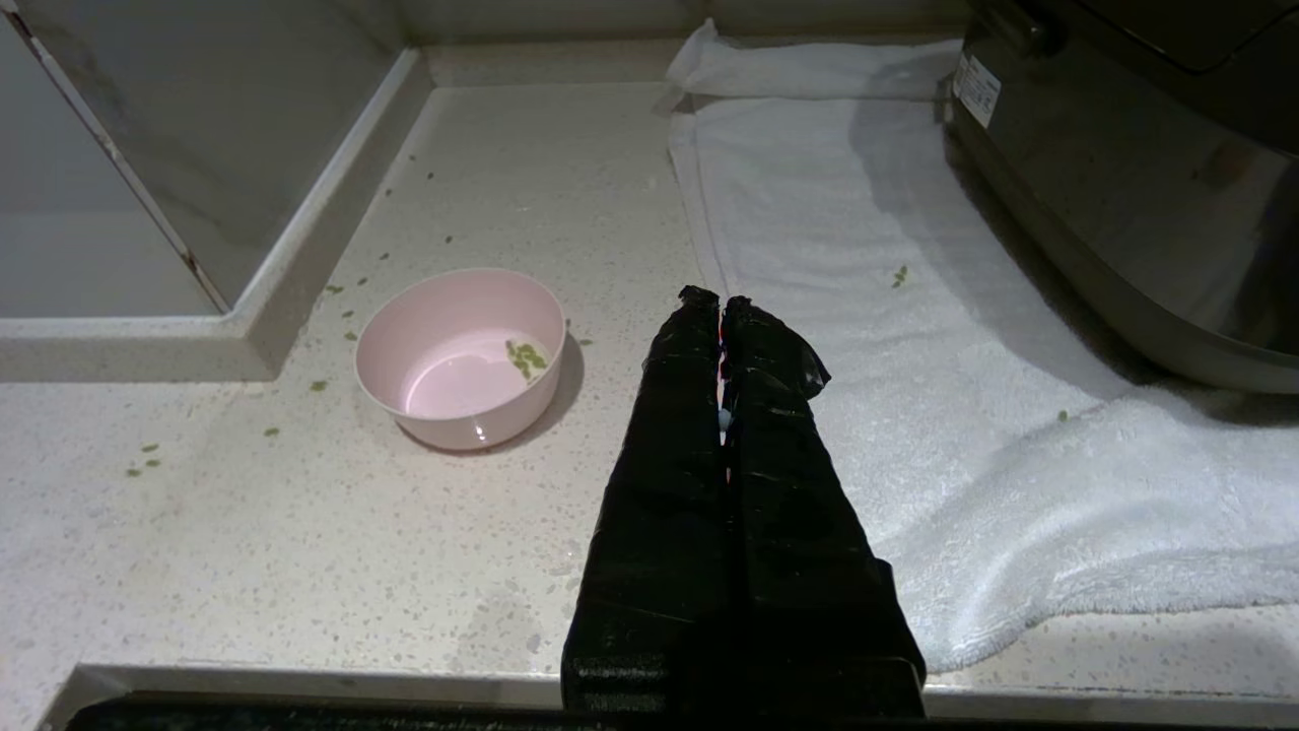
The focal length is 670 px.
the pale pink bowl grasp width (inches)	4.6
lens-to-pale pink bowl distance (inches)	16.1
